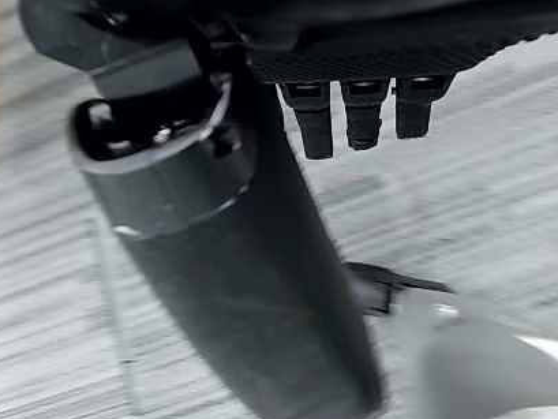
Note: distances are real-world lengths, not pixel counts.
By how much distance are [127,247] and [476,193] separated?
0.56m

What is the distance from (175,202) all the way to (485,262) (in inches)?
22.38

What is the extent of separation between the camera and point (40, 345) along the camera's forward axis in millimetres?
736

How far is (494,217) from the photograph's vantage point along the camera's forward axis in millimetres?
543

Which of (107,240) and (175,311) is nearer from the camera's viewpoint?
(175,311)

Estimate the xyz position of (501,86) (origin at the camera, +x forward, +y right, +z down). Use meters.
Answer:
(0.547, 0.312, -0.173)

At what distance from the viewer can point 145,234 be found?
2.69 inches

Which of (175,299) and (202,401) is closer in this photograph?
(175,299)

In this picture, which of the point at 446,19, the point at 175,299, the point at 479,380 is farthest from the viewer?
the point at 479,380

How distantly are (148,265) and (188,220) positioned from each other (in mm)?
14

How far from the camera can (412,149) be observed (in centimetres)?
57.6

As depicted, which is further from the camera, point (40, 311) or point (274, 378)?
point (40, 311)

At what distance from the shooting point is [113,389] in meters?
0.70

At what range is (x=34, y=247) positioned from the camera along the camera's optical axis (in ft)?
2.45

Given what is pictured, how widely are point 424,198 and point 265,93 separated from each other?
1.774ft

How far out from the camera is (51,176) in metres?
0.74

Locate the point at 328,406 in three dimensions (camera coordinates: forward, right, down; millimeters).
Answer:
(96, 11, 44)

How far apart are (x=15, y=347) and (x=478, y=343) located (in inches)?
29.74

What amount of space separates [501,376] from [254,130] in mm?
211

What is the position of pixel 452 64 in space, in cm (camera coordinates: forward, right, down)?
(7.0, 3.1, -2.6)

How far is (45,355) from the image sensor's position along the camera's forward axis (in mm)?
733

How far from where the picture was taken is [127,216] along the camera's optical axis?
0.07 metres

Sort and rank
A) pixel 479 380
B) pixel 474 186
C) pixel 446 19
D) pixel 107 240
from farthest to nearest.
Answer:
pixel 107 240
pixel 474 186
pixel 479 380
pixel 446 19
